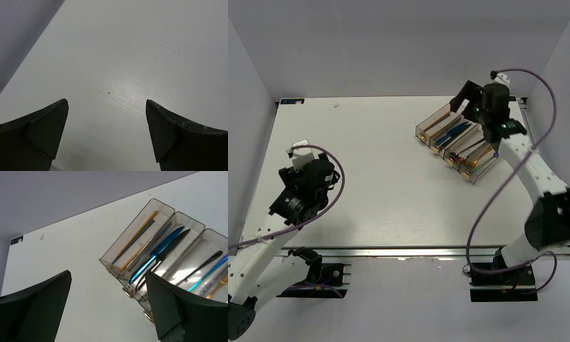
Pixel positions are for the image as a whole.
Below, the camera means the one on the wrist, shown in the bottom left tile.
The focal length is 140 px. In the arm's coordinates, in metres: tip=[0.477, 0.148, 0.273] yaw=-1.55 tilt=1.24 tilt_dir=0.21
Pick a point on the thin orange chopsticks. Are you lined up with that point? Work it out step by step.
Thin orange chopsticks: at (140, 230)
Going straight down, the gripper lands at: (158, 290)
Offset right in the picture ≈ -0.035 m
Offset up in the picture ≈ 0.186 m
Picture right, in the arm's axes = (cos(yaw), sin(yaw)) = (cos(-1.55), sin(-1.55)) = (0.021, -1.000)
Picture up, in the arm's axes = (-sin(yaw), cos(yaw)) = (1.000, 0.021)
Move = offset right × picture right + offset up × picture up = -0.035 × (0.021, -1.000) + 0.186 × (1.000, 0.021) = (0.185, 0.039) m
Target = tip + move = (0.477, 0.148) + (0.185, 0.039) = (0.662, 0.187) m
Distance to move = √(0.185² + 0.039²) = 0.189 m
Lined up (within 0.02 m)? 0.189 ≥ 0.02, so no
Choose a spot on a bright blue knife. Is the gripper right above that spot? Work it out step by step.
Bright blue knife: at (160, 247)
Going straight down, the gripper lands at: (158, 290)
Offset right in the picture ≈ 0.016 m
Offset up in the picture ≈ 0.118 m
Picture right, in the arm's axes = (cos(yaw), sin(yaw)) = (cos(-1.55), sin(-1.55)) = (0.021, -1.000)
Picture up, in the arm's axes = (-sin(yaw), cos(yaw)) = (1.000, 0.021)
Move = offset right × picture right + offset up × picture up = 0.016 × (0.021, -1.000) + 0.118 × (1.000, 0.021) = (0.118, -0.014) m
Target = tip + move = (0.477, 0.148) + (0.118, -0.014) = (0.595, 0.134) m
Distance to move = √(0.118² + (-0.014)²) = 0.119 m
Lined up (within 0.02 m)? 0.119 ≥ 0.02, so no
